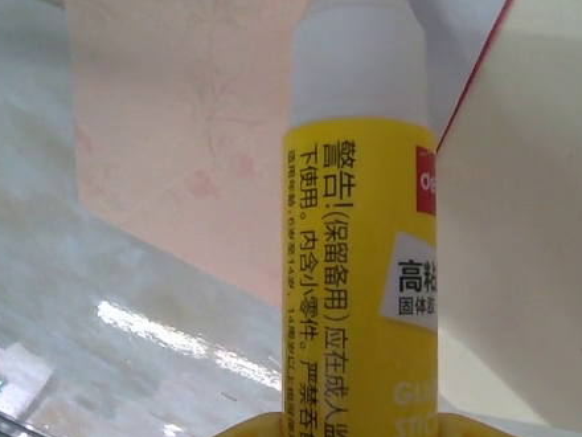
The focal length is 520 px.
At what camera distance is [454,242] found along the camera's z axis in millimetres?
113

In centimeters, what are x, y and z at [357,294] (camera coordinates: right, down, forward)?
(1.0, 1.1, 7.3)

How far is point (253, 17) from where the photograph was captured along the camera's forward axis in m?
0.10

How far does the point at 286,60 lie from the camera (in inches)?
4.23

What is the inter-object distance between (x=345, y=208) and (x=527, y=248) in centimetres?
5.2

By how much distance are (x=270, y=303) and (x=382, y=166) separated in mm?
90

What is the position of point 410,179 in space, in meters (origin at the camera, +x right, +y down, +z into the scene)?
(0.018, -0.006, 0.077)

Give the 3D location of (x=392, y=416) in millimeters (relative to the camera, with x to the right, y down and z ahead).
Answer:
(14, 28, 72)

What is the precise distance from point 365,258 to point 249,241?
2.91 inches

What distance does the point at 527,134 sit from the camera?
0.09 metres

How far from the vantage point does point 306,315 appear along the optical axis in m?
0.08

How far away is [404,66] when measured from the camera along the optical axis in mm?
79

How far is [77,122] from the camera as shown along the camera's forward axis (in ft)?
0.49

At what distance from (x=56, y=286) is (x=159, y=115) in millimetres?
112

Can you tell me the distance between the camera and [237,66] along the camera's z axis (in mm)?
114

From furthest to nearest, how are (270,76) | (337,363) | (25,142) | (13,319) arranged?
(13,319)
(25,142)
(270,76)
(337,363)

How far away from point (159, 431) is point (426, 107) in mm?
224

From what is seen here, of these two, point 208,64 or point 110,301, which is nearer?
point 208,64

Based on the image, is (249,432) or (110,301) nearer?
(249,432)

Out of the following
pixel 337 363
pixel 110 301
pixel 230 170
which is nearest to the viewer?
pixel 337 363

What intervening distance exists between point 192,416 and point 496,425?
5.31 inches

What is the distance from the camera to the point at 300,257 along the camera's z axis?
79 millimetres

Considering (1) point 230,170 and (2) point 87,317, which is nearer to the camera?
(1) point 230,170
